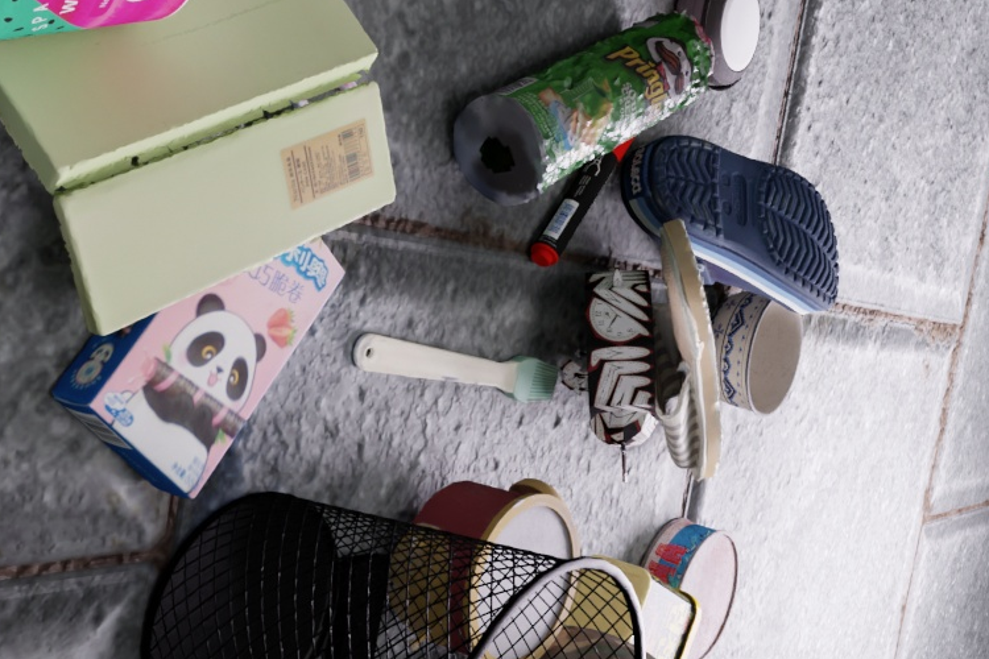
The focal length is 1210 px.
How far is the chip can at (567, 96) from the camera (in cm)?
81.2
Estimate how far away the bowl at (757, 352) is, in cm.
110.0
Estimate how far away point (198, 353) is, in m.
0.597
